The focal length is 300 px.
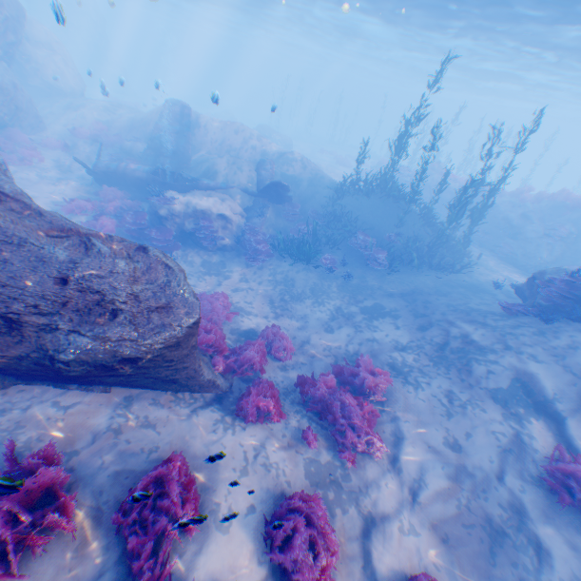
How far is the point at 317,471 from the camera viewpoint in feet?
18.9

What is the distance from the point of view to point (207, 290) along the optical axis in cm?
1281

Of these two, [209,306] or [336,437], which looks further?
[209,306]

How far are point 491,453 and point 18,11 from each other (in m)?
33.4

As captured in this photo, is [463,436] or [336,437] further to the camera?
[463,436]

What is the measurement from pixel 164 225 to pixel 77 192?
5768mm

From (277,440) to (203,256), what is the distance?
1060 cm

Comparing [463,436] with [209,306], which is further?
[209,306]

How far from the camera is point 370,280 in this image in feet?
46.5

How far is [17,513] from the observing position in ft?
11.4

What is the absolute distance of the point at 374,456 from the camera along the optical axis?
6.60m

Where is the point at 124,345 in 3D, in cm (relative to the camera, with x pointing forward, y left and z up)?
(522, 283, -94)

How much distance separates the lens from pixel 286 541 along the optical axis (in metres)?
4.24

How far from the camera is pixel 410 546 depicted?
5.38m

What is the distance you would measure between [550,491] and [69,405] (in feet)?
30.6

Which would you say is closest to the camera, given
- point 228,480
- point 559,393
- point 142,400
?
point 228,480

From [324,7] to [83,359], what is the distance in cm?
3447

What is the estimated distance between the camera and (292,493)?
4.75 metres

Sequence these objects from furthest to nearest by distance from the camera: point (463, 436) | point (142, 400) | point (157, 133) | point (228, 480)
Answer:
point (157, 133) > point (463, 436) > point (142, 400) > point (228, 480)

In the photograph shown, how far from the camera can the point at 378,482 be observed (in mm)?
6151

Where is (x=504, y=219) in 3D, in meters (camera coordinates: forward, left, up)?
(20.62, -14.64, 4.88)

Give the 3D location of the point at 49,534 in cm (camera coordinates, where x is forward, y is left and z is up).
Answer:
(358, 279, -283)

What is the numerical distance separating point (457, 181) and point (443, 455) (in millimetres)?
26877
